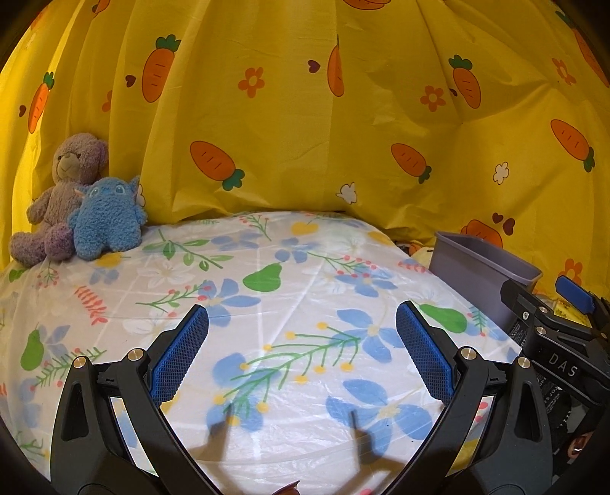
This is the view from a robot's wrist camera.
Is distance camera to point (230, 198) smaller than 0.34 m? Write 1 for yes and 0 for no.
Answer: 0
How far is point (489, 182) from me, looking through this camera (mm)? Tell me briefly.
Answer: Point (489, 182) sits 498 mm from the camera.
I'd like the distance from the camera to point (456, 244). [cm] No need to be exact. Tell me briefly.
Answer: In camera coordinates, point (456, 244) has a depth of 35 cm.
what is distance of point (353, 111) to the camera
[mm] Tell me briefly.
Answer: The distance between the lens and point (353, 111) is 523 mm.
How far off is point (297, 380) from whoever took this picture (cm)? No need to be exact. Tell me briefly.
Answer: From the lens, point (297, 380) is about 20 cm away.
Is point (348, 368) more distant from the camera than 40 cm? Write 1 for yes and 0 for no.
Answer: 0
